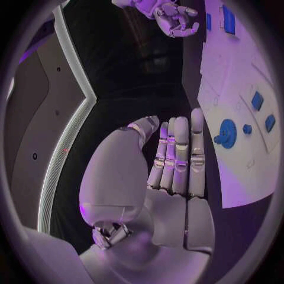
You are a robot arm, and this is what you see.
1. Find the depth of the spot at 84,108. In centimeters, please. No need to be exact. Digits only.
113
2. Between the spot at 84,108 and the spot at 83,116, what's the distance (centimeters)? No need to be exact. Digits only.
12
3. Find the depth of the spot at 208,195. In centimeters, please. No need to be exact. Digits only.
23
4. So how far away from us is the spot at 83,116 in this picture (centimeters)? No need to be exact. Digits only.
114
